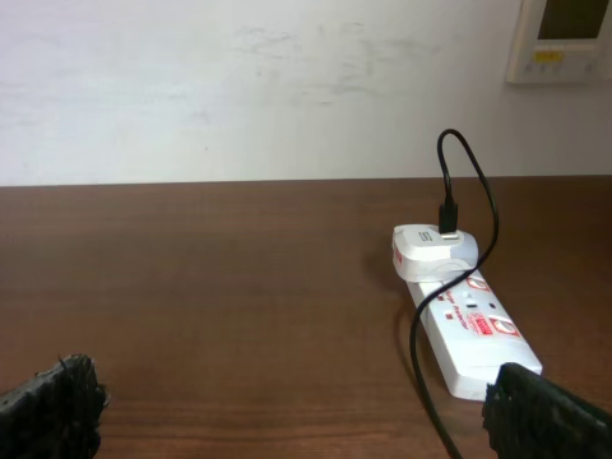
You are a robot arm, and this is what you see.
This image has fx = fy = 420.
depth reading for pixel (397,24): 53.0 cm
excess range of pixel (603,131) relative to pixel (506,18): 8.7 cm
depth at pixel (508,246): 46.9 cm
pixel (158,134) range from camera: 58.3 cm
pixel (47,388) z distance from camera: 7.6 cm
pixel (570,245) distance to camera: 47.4 cm
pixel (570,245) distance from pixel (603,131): 26.2 cm
